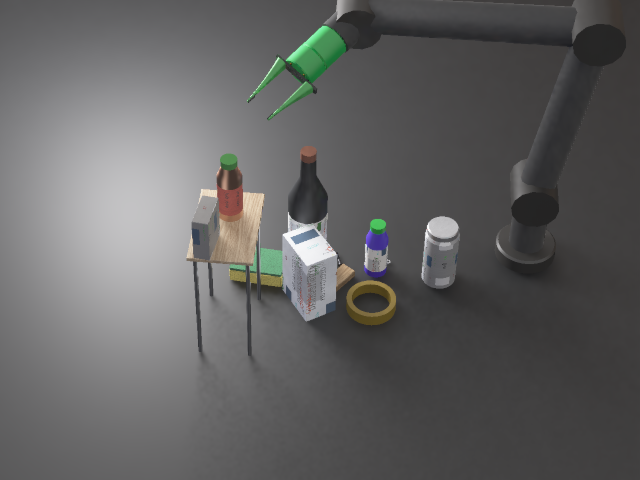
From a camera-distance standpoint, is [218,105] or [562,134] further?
[218,105]

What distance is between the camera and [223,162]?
2.544 meters

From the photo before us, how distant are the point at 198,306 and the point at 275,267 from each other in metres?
0.251

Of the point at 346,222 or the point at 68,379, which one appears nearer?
the point at 68,379

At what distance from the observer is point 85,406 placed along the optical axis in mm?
2655

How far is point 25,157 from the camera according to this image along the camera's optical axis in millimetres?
3137

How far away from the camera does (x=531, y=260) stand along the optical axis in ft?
9.489

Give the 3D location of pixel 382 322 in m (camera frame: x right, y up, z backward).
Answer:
(0.120, -0.158, -2.811)

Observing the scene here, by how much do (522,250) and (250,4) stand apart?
104.6 cm

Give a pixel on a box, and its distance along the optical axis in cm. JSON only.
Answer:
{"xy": [309, 272], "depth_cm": 272.0}

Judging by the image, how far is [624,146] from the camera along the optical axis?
3197 millimetres

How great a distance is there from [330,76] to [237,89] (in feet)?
0.713

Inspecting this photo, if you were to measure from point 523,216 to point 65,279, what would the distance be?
0.903 metres

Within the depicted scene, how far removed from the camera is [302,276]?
2745mm

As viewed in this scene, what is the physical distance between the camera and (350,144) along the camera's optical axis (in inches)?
125.43

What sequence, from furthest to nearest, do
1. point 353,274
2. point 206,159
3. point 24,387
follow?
point 206,159
point 353,274
point 24,387

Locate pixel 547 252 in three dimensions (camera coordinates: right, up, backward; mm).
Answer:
(452, -25, -2909)

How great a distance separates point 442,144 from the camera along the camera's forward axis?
10.470ft
